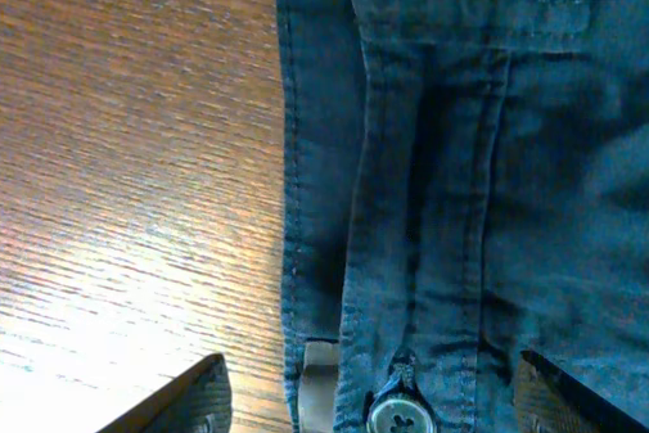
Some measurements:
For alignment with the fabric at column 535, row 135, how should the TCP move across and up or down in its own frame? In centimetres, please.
Move the gripper 3.8 cm to the right and 4.9 cm up.
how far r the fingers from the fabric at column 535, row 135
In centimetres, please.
My estimate: 6.6 cm.
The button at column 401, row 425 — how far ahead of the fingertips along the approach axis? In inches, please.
Roughly 0.2 in.
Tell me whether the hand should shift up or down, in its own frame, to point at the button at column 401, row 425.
In the gripper frame, pointing straight at the button at column 401, row 425 requires the gripper to move down.
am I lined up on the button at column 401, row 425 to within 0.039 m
Yes
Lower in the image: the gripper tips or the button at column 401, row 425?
The button at column 401, row 425 is lower in the image.
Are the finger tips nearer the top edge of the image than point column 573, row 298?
No.
